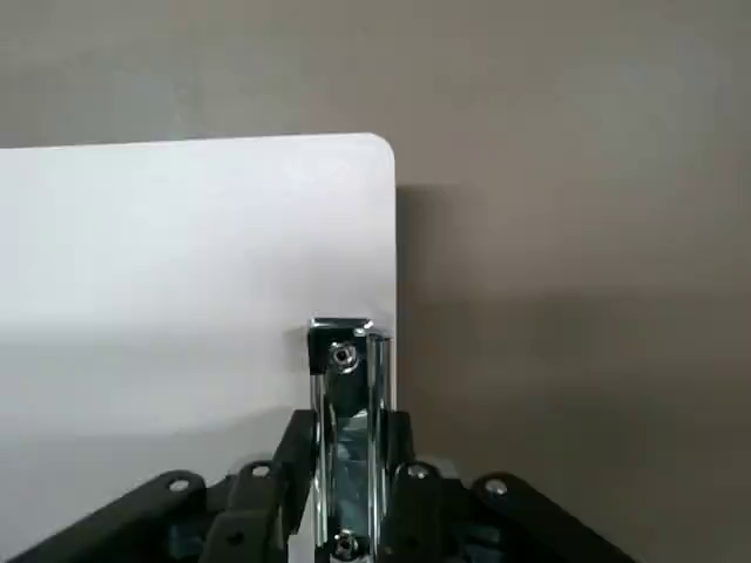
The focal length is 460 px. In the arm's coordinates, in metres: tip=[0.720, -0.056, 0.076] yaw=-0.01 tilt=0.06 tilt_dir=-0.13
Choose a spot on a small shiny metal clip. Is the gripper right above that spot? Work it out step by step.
Small shiny metal clip: at (347, 352)
Where the gripper would land: (353, 435)
Error right in the picture ≈ -0.001 m
Error up in the picture ≈ 0.033 m
Picture right, in the arm's axes = (cos(yaw), sin(yaw)) = (cos(-0.01), sin(-0.01)) = (1.000, -0.010)
Picture up, in the arm's axes = (-sin(yaw), cos(yaw)) = (0.010, 1.000)
Move = error right × picture right + error up × picture up = -0.001 × (1.000, -0.010) + 0.033 × (0.010, 1.000) = (-0.001, 0.033) m
New position = tip + move = (0.720, -0.056) + (-0.001, 0.033) = (0.719, -0.023) m
Length of the move = √((-0.001)² + 0.033²) = 0.033 m
Lined up (within 0.02 m)? 0.033 ≥ 0.02, so no
